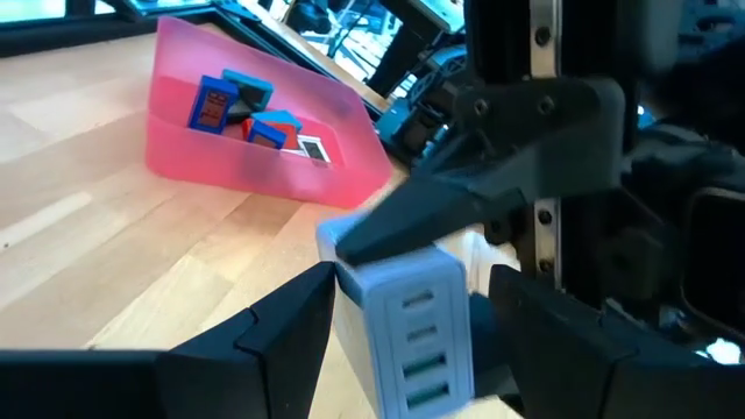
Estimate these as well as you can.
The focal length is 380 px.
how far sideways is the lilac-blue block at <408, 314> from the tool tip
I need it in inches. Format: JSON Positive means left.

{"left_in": 0.1}

